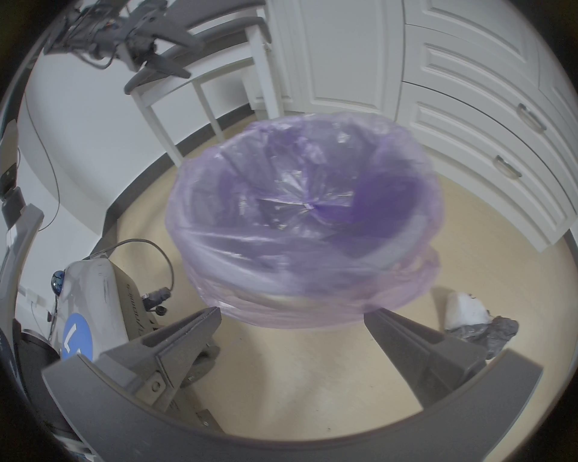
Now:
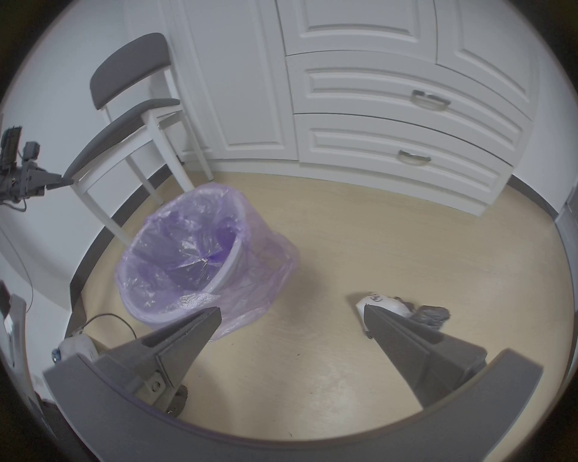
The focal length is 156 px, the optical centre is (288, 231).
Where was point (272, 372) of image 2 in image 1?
[335, 354]
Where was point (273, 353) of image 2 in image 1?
[343, 332]
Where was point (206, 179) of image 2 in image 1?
hidden
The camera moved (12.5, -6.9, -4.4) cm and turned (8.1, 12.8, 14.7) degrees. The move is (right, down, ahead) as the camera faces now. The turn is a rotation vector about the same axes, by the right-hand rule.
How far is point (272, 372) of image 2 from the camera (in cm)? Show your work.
Match in image 1: (335, 354)
Lens distortion: too large to triangulate
Depth by eye ≈ 25.8 cm
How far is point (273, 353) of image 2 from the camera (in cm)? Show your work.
Match in image 1: (343, 332)
Lens distortion: too large to triangulate
Depth by eye ≈ 28.4 cm
